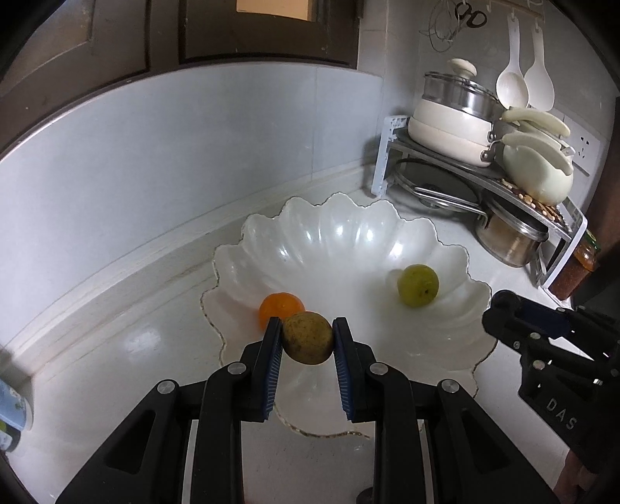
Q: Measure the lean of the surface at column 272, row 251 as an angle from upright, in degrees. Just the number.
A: 39
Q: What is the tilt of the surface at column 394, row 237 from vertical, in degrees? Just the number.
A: 36
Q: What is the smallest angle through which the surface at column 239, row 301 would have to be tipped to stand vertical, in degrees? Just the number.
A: 36
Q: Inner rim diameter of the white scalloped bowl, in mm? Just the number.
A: 263
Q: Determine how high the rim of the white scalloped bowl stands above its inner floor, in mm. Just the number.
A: 60
